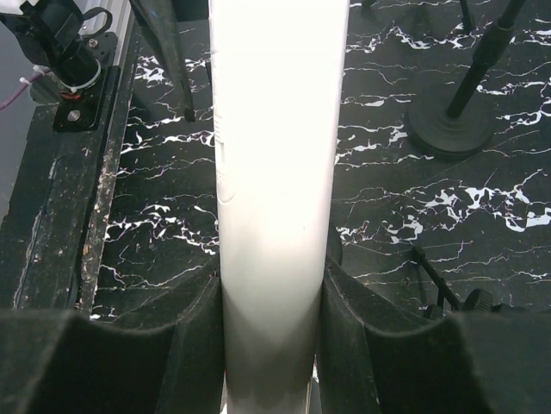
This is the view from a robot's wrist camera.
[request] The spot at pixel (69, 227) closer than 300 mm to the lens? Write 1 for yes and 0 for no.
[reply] 0
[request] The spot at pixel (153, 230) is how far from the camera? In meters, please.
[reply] 0.428 m or so.
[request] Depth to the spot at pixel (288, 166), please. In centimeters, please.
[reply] That's 8.3 cm.
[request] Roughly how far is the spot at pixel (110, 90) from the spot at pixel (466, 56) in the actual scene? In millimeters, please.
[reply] Roughly 538 mm in a straight line.
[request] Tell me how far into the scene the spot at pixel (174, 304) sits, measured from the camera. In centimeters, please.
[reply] I'd say 8.5 cm.
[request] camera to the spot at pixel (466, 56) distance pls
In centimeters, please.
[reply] About 47.6 cm from the camera.
